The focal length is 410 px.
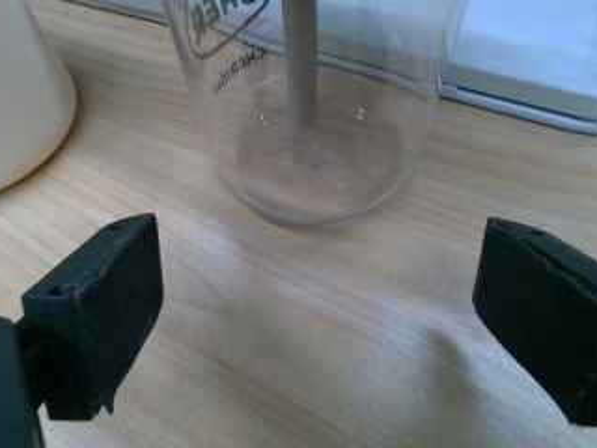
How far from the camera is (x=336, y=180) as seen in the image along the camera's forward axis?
0.475 feet

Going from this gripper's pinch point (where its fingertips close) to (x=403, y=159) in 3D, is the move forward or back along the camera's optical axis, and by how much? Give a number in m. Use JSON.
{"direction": "forward", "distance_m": 0.036}

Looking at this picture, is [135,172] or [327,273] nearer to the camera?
[327,273]

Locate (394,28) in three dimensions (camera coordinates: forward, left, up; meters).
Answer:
(0.163, -0.038, 0.078)

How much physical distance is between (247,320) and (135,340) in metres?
0.044

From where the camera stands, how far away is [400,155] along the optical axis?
150 mm

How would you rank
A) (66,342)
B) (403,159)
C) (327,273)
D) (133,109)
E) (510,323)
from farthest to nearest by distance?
(133,109) > (403,159) > (327,273) > (510,323) > (66,342)

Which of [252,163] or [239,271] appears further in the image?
[252,163]

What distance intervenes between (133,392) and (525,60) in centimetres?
17.2

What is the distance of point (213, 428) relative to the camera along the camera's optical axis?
0.333 ft

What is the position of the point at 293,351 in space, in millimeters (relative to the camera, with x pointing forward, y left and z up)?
(112, 1, -35)

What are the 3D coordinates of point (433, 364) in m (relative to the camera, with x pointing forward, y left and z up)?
(0.108, -0.036, -0.037)

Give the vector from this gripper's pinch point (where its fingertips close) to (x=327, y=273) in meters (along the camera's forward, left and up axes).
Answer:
(0.012, -0.004, -0.009)

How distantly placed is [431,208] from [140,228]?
94 mm

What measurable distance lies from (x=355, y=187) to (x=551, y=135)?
77mm

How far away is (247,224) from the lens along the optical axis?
0.136 m

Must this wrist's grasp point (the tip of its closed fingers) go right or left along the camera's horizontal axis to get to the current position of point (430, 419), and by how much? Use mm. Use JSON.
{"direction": "right", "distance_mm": 28}

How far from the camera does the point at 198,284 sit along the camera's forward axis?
12.4 cm

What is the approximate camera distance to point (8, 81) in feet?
0.440

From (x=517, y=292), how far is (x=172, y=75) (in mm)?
165

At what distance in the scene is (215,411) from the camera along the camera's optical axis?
0.104 meters

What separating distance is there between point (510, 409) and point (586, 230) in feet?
0.212

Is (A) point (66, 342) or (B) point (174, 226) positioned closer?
(A) point (66, 342)

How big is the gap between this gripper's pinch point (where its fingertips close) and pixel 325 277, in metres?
0.015

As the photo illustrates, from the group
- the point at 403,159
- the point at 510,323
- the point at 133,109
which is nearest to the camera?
the point at 510,323

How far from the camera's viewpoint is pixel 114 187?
14.8cm

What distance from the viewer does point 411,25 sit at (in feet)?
0.522
